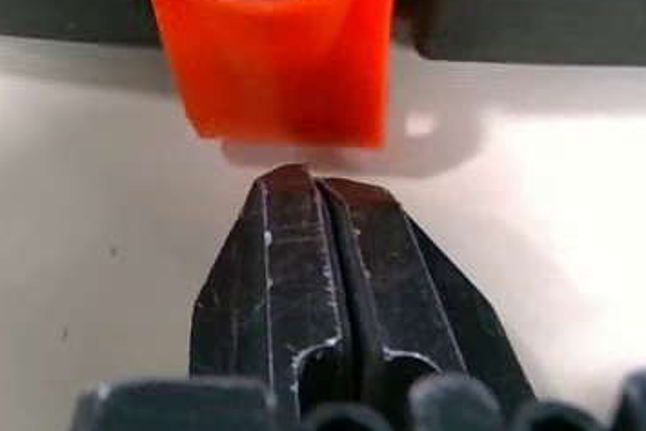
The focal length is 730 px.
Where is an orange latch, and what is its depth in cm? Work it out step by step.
Pixel: (275, 35)
Edge pixels: (152, 1), (392, 9)
Span in pixels = sqrt((392 - 152)^2 + (9 - 1)^2) = 240 px
Physical span: about 2.6 cm
Depth = focal length * physical span / span in pixels = 730 * 2.6 / 240 = 7.9 cm
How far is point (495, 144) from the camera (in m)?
0.106
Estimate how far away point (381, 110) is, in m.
0.089
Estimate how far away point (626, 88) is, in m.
0.104
